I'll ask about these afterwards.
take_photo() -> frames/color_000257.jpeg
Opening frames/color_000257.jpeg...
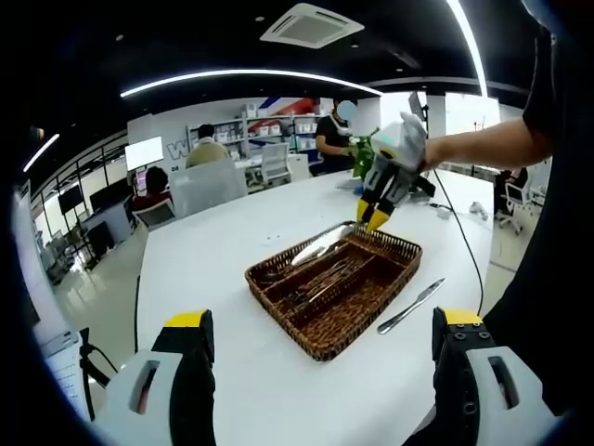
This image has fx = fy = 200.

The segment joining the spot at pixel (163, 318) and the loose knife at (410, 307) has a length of 54.9 cm.
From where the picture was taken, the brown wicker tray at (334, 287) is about 35.9 cm away.
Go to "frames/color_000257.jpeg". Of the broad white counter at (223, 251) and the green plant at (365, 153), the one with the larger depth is the green plant.
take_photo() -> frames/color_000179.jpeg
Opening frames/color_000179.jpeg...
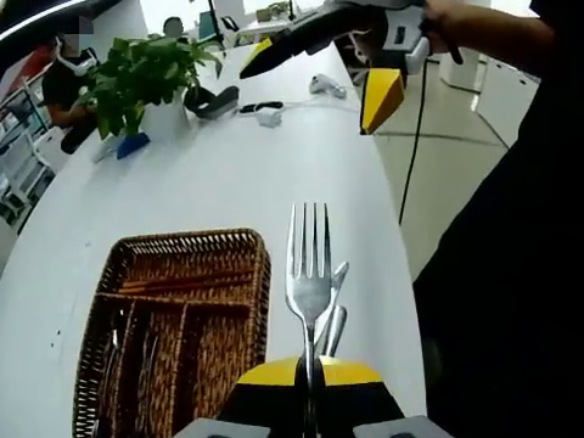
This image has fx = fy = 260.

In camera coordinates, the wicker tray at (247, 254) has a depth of 34.5 cm.
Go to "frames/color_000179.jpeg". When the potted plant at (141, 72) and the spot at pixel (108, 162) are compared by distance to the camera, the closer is the potted plant at (141, 72).
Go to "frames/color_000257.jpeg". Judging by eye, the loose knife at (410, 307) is 33.5 cm from the camera.
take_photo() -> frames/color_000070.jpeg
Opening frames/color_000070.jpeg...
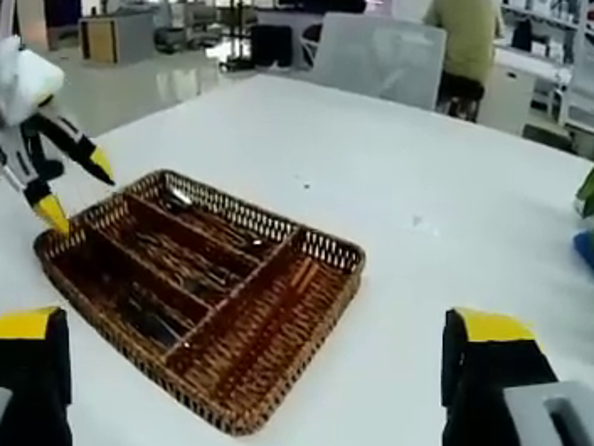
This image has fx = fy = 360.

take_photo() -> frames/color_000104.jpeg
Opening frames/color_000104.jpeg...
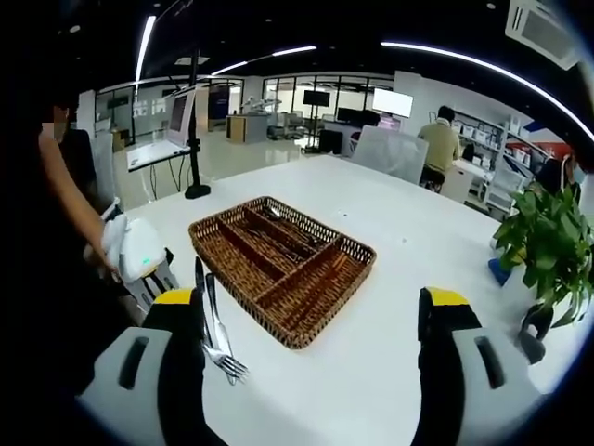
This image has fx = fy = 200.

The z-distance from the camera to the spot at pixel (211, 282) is 32.9 cm.
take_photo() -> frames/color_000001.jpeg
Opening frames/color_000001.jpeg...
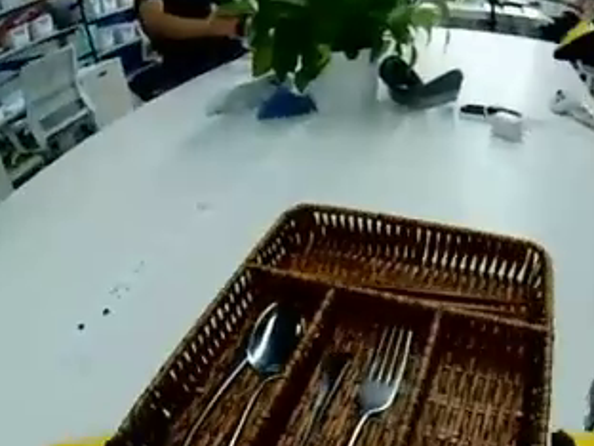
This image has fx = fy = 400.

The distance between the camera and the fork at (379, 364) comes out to 28.7 cm.
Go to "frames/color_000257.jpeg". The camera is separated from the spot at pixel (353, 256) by 48.8 cm.
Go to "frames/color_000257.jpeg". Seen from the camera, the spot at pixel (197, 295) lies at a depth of 40.0 cm.
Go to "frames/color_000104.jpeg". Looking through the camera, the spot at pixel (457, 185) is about 212.9 cm away.
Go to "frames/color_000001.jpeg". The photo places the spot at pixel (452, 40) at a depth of 137.1 cm.
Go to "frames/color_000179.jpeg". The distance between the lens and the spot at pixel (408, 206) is 132.3 cm.
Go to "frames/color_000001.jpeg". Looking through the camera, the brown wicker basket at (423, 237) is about 35.9 cm away.
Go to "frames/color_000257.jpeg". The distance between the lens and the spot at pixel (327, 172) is 175.4 cm.
